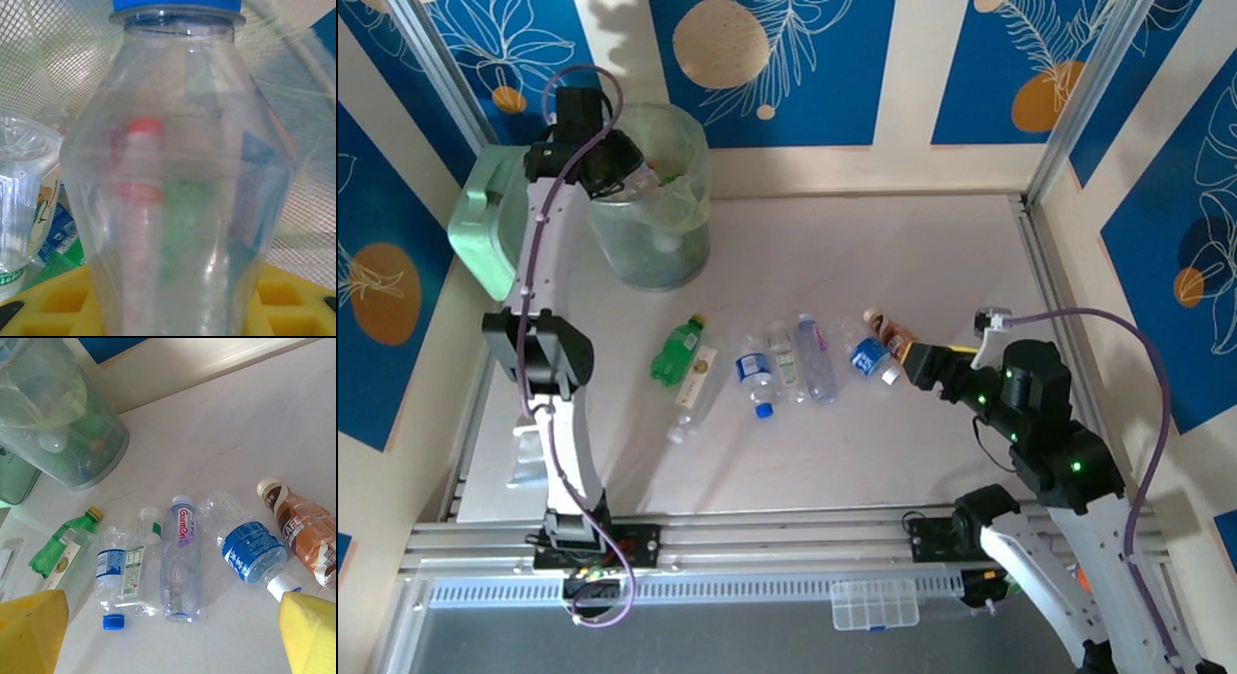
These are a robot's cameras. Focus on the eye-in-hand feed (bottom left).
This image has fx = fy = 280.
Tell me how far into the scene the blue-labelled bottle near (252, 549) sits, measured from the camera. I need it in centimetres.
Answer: The camera sees the blue-labelled bottle near (252, 549) at a depth of 30 cm.
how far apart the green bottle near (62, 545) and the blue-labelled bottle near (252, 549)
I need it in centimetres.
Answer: Between the green bottle near (62, 545) and the blue-labelled bottle near (252, 549), the distance is 34 cm.
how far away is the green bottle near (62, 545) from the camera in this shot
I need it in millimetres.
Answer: In this image, the depth of the green bottle near (62, 545) is roughly 497 mm.
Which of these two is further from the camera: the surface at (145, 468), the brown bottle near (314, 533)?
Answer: Between the surface at (145, 468) and the brown bottle near (314, 533), the one lying at greater depth is the surface at (145, 468).
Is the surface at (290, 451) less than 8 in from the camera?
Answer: Nope.
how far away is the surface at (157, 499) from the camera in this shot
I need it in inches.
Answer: The depth of the surface at (157, 499) is 20 in.
